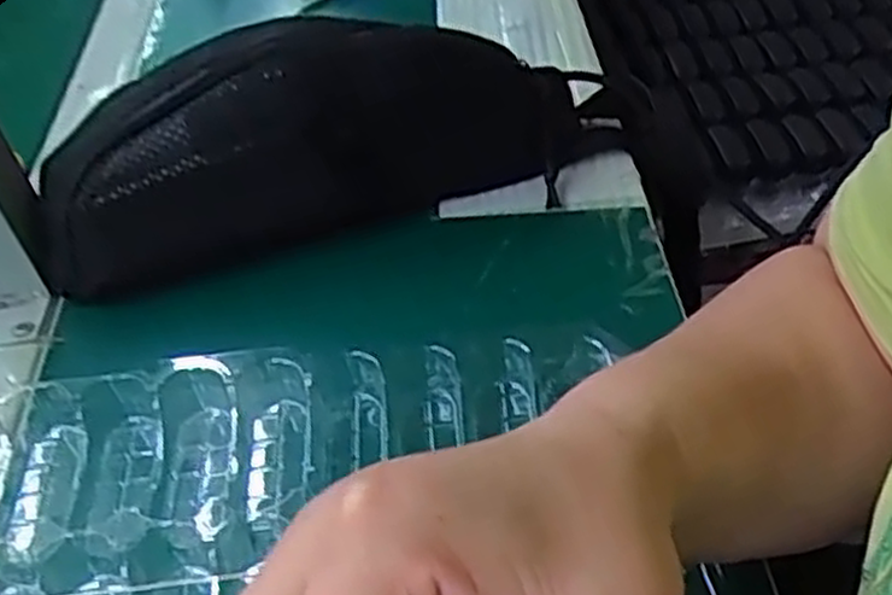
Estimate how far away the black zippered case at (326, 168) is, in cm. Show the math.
Edges: (41, 229), (570, 82)
Physical size ≈ 29.1 cm
Size in pixels = sqrt((570 - 41)^2 + (229 - 82)^2) = 549 px
Focal length ≈ 940 px
Distance from the camera = focal length * physical size / size in pixels = 940 * 29.1 / 549 = 49.8 cm
